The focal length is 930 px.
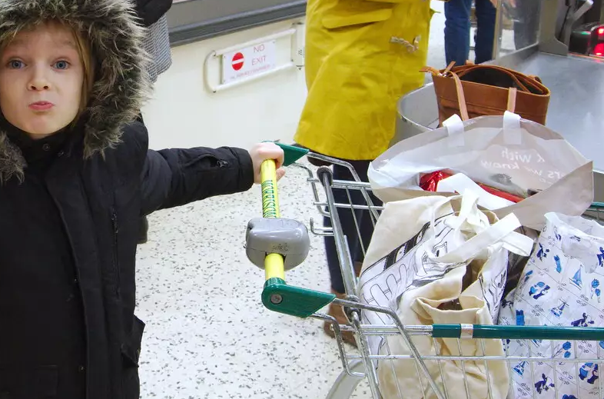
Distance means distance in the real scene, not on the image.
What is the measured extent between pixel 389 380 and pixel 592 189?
471 mm

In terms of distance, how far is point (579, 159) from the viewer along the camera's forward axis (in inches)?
67.3

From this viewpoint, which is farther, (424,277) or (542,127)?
(542,127)

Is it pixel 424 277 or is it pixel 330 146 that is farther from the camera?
pixel 330 146

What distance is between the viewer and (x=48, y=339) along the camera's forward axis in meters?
1.34

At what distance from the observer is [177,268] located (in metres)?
3.24

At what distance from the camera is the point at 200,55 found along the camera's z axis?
384 centimetres

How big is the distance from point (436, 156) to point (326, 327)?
117cm

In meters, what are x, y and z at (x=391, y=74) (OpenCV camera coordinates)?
(0.25, -0.35, 2.64)

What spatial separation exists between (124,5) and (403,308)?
0.59 m

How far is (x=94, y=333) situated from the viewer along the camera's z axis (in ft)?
4.39

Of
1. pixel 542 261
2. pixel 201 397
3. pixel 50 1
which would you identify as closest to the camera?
pixel 50 1

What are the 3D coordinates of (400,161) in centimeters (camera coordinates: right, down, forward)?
(18, -7, 175)

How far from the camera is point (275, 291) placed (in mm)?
1216

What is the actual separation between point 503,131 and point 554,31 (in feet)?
4.60

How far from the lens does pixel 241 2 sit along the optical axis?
12.8 ft

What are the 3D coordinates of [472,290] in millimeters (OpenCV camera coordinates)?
(240, 128, 1385)

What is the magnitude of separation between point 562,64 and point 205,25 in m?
1.46

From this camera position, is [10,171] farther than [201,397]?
No

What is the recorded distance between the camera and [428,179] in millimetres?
1750

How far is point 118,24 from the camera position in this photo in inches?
51.5

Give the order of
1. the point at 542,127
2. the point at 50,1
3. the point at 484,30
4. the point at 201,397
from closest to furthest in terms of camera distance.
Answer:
the point at 50,1 → the point at 542,127 → the point at 201,397 → the point at 484,30

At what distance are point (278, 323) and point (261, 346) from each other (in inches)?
5.9
